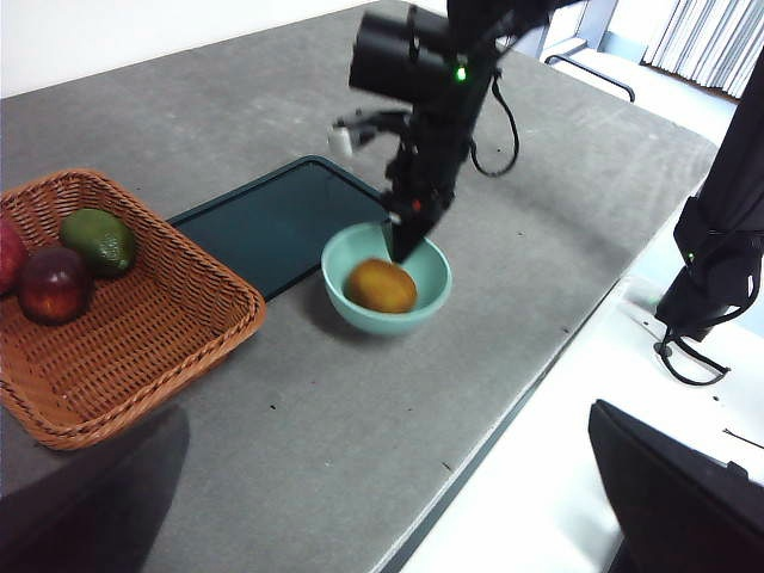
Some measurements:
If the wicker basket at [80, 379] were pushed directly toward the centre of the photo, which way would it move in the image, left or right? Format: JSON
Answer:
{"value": "right"}
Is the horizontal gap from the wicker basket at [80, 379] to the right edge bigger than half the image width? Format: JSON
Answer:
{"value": "yes"}
